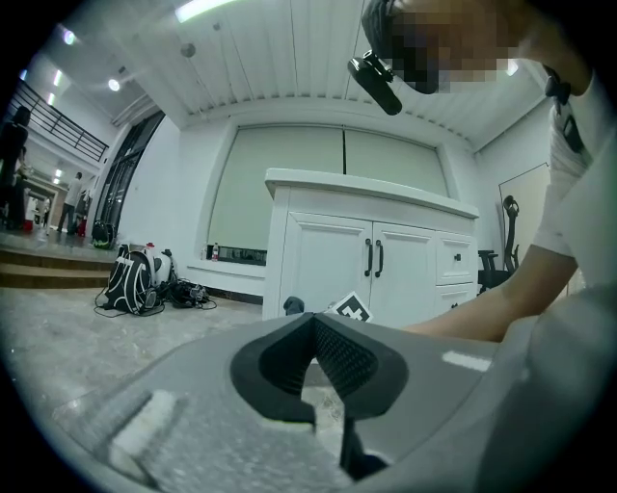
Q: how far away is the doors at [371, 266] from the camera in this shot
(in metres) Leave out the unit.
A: 0.44
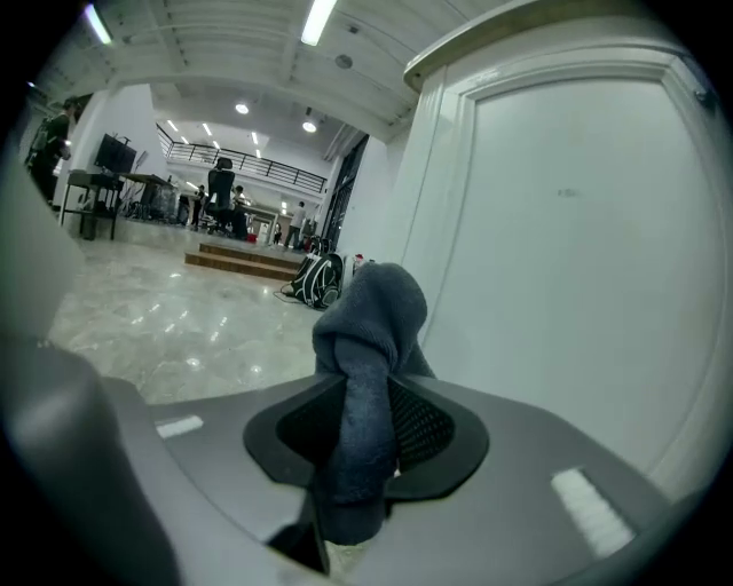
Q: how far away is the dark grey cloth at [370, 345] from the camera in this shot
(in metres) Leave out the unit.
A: 0.10
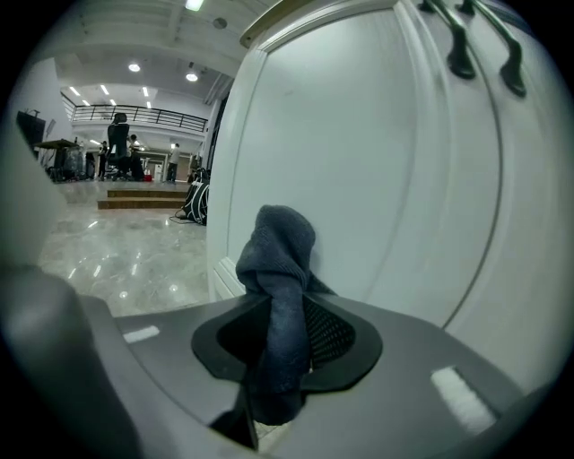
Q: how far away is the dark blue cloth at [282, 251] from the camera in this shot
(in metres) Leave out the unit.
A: 0.10
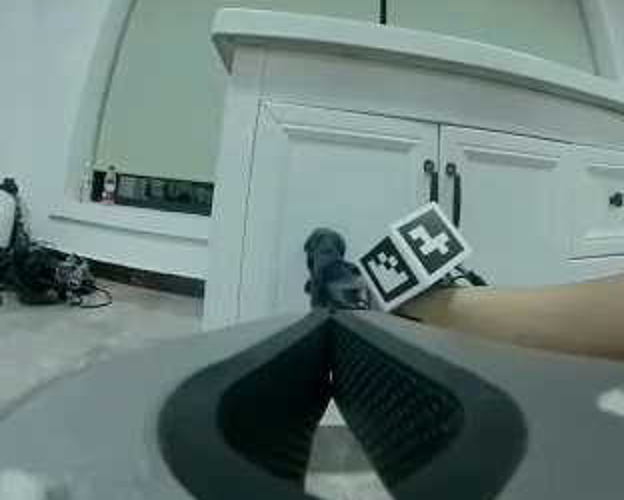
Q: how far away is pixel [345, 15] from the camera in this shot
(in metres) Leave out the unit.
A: 1.43
